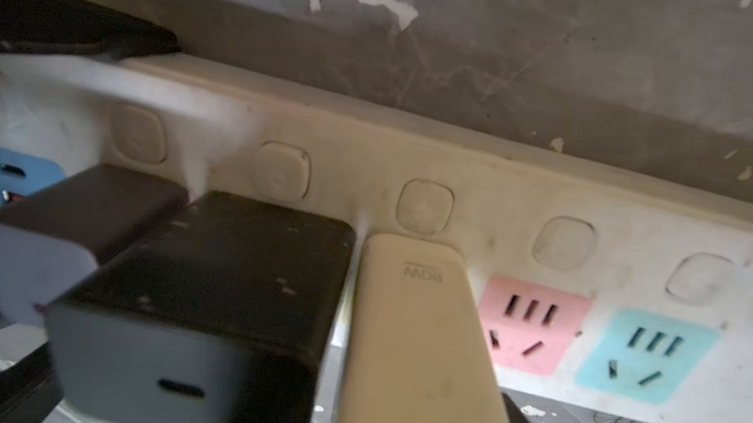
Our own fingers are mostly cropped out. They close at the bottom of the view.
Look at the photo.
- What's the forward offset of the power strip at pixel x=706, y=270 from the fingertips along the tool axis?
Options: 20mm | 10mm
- 20mm
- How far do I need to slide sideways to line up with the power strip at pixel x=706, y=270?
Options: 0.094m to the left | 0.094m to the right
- 0.094m to the right
